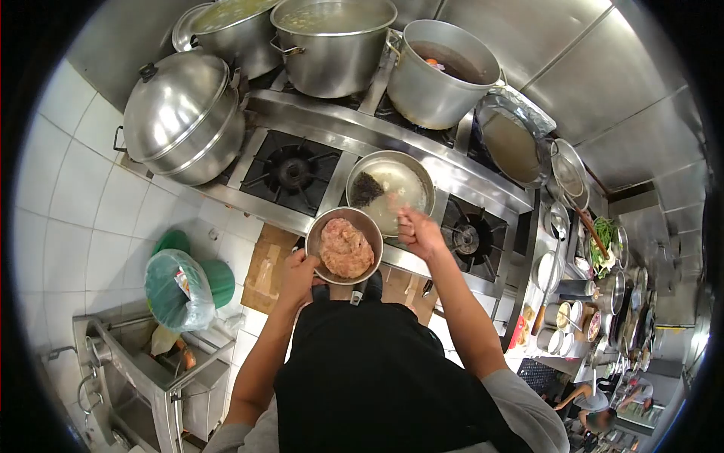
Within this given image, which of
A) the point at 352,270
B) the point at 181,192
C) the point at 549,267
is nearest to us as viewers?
the point at 352,270

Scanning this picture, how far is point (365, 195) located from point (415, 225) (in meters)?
0.28

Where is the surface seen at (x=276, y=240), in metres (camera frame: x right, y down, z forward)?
(-0.549, 0.010, 1.335)

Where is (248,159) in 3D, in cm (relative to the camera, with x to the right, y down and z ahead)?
(-42.6, -28.7, 72.1)

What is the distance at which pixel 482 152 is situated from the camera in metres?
0.74

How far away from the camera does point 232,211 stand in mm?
1189

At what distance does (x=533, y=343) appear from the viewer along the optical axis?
0.67 m

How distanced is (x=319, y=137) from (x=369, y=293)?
0.85 m

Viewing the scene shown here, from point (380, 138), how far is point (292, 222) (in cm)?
42.3

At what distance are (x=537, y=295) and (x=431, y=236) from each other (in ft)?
2.07

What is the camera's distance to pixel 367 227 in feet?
1.86

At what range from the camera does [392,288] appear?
53.99 inches

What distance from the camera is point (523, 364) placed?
4.256ft

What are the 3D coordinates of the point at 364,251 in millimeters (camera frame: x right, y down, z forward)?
(-6, 28, 519)

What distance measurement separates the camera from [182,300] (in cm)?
88.7

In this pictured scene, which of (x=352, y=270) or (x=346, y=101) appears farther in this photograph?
(x=346, y=101)

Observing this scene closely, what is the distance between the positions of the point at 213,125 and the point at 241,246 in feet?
3.01

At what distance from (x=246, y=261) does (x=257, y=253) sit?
98mm

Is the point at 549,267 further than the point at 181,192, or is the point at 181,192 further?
the point at 181,192

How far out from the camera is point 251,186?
0.69 metres

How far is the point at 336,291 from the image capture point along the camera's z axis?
124.8cm

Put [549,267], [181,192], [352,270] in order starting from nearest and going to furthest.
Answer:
[352,270] < [549,267] < [181,192]
